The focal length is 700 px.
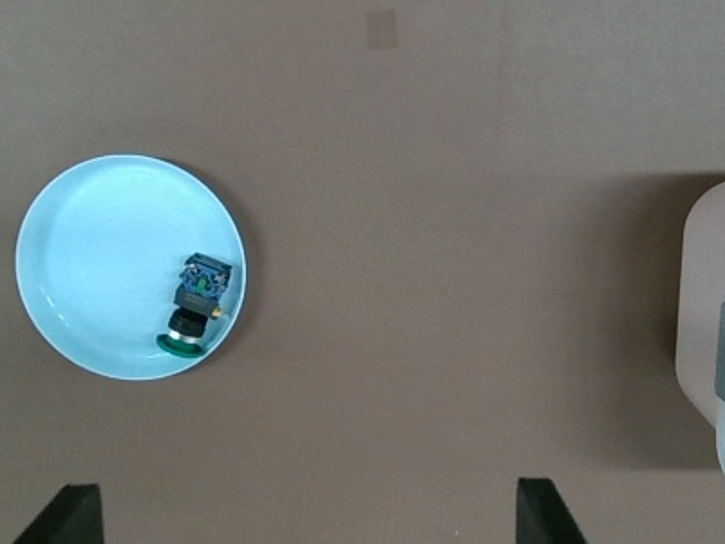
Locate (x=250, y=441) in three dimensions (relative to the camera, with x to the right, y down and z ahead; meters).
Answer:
(-0.097, 0.145, 0.610)

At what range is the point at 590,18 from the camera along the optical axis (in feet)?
1.747

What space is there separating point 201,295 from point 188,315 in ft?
0.068

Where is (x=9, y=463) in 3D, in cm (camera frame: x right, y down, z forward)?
(-30.8, 16.7, 61.6)

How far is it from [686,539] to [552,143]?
0.370m

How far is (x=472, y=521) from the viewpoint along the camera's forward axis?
62.6 centimetres

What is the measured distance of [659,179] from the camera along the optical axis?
0.560 meters

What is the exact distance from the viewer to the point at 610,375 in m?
0.596

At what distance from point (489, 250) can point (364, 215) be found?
0.347 ft

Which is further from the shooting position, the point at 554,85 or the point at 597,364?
the point at 597,364

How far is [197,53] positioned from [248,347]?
0.243 metres

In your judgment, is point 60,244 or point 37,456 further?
point 37,456

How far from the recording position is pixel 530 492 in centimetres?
14.5

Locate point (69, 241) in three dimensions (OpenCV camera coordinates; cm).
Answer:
(-24.1, -2.5, 57.1)

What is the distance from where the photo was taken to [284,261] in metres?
0.576

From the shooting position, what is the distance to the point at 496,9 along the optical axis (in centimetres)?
53.2

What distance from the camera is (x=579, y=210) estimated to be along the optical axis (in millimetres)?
566

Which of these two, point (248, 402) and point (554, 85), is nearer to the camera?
point (554, 85)

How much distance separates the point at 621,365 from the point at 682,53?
0.848ft

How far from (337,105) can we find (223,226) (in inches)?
5.27

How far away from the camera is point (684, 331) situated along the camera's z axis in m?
0.543
